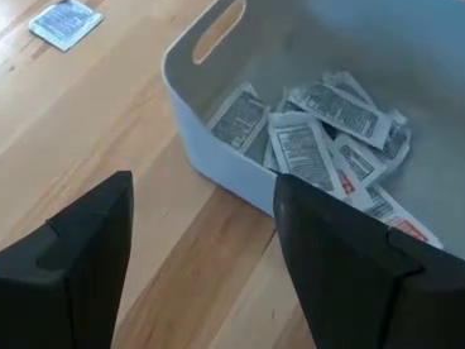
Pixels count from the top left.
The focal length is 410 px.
Prompt: What is the fingertip distance to the thin white packet near x=236, y=123? A rough figure will do.
Response: 17 cm.

